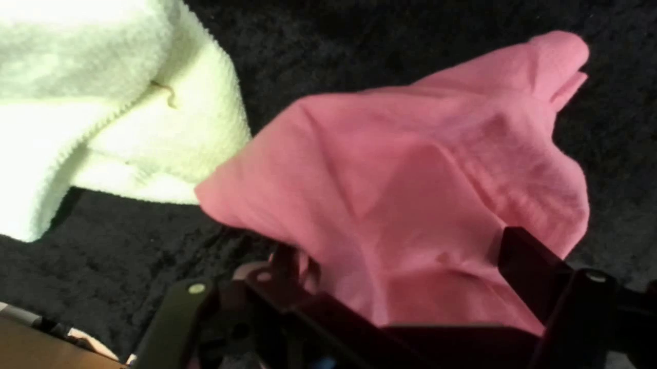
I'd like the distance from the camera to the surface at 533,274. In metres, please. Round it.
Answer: Maybe 0.14 metres.
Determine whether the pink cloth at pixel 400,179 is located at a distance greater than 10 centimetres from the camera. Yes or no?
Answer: Yes
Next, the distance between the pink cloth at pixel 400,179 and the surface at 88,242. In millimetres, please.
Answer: Approximately 154 millimetres.
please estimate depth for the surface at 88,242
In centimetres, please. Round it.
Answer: Looks like 19 centimetres.
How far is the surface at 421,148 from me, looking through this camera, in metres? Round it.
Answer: The surface at 421,148 sits about 0.15 metres away.
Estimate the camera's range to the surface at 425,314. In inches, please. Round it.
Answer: Close to 6 inches.
